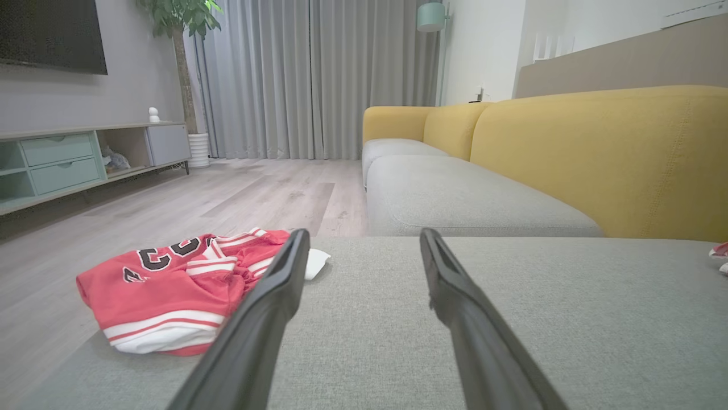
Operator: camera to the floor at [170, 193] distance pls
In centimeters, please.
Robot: The camera is 209.6 cm from the floor at [170, 193].
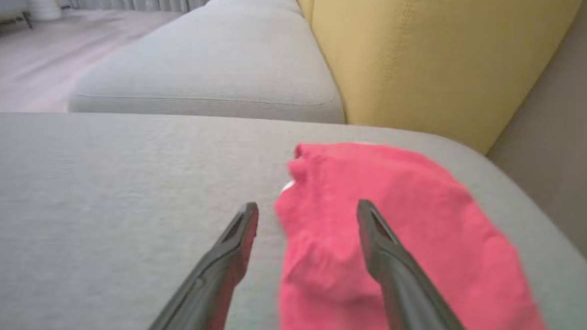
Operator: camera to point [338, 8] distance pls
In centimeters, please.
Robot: The camera is 72.4 cm from point [338, 8].
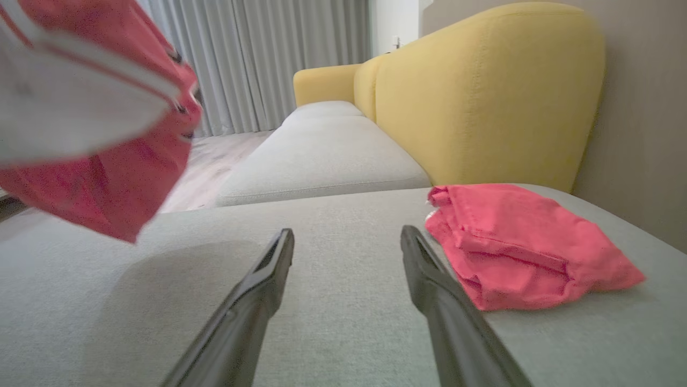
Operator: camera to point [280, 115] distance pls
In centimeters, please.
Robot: The camera is 359.8 cm from point [280, 115].
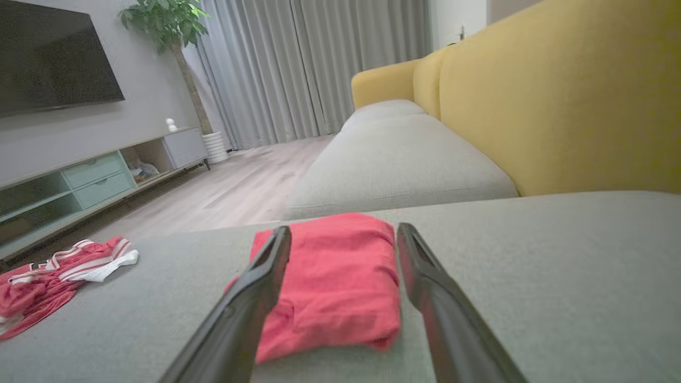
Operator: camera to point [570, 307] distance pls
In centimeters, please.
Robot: The camera is 20.4 cm from point [570, 307].
